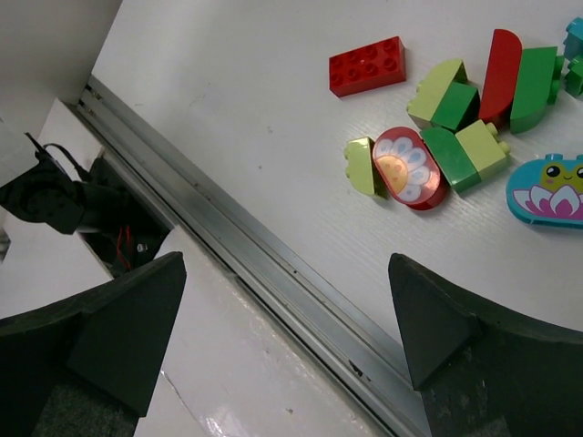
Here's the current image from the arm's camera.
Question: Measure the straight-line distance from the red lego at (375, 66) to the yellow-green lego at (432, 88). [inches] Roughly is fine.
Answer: 2 inches

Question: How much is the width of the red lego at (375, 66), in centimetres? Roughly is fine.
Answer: 4 centimetres

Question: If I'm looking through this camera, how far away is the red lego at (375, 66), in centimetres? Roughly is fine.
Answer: 29 centimetres

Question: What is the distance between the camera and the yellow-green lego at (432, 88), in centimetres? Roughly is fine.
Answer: 26 centimetres

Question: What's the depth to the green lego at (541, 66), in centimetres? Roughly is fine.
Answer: 22 centimetres

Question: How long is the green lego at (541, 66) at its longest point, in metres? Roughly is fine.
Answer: 0.05 metres

